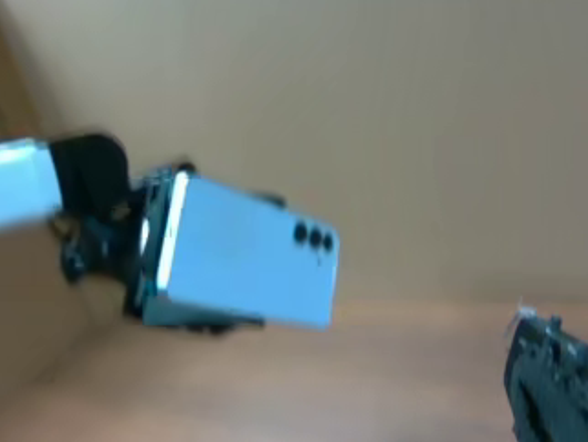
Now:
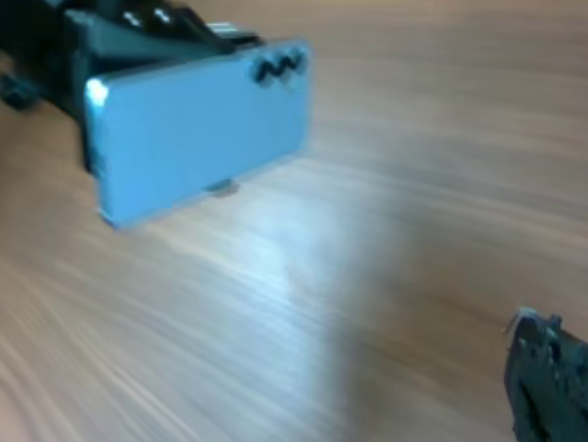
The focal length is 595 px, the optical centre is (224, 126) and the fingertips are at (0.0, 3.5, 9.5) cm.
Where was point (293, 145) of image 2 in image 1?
[321, 314]
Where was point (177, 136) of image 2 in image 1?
[227, 244]
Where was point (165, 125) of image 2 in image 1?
[220, 229]
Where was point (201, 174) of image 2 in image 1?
[246, 294]
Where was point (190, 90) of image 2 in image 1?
[243, 213]
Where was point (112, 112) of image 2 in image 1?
[189, 194]
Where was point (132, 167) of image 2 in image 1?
[190, 248]
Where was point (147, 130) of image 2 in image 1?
[210, 229]
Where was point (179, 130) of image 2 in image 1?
[230, 241]
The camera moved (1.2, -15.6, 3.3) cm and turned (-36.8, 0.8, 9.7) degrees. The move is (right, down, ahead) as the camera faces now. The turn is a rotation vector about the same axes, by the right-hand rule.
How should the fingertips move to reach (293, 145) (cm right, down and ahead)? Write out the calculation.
Same point in image 1: (321, 314)
Lens distortion: small
With the camera's turn undone = (321, 314) rotated by (36.8, -0.8, -9.7) degrees = (311, -99)
Parallax in y = -99 - 145 = -244 px
Pixels from centre = -99 - 126 = -225 px
Depth = (focal length * move down - pixels from centre * move ahead) / parallax = (595 * (-15.6) - (-225) * 3.3) / (-244) = (-9282 - (-742.5)) / (-244) = -8539.5 / (-244) = 35.0 cm
Right of the camera = (x - centre x) * depth / focal length = (293 - 224) * 35.0 / 595 = 4.1 cm
Down from the camera = (y - centre y) * depth / focal length = (145 - 126) * 35.0 / 595 = 1.1 cm
From the fingertips = (right, down, depth) - fingertips = (4.1, 1.1, 35.0) - (0.0, 3.5, 9.5) = (4.1, -2.4, 25.5) cm
Between the fingers? no
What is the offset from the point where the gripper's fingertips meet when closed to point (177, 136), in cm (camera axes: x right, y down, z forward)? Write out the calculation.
Same point in image 1: (227, 244)
Lens distortion: small
With the camera's turn undone = (227, 244) rotated by (36.8, -0.8, -9.7) degrees = (205, -158)
Parallax in y = -158 - 136 = -294 px
Pixels from centre = -158 - 126 = -284 px
Depth = (focal length * move down - pixels from centre * move ahead) / parallax = (595 * (-15.6) - (-284) * 3.3) / (-294) = (-9282 - (-937.2)) / (-294) = -8344.8 / (-294) = 28.4 cm
Right of the camera = (x - centre x) * depth / focal length = (177 - 224) * 28.4 / 595 = -2.2 cm
Down from the camera = (y - centre y) * depth / focal length = (136 - 126) * 28.4 / 595 = 0.5 cm
From the fingertips = (right, down, depth) - fingertips = (-2.2, 0.5, 28.4) - (0.0, 3.5, 9.5) = (-2.2, -3.0, 18.9) cm
Between the fingers? no
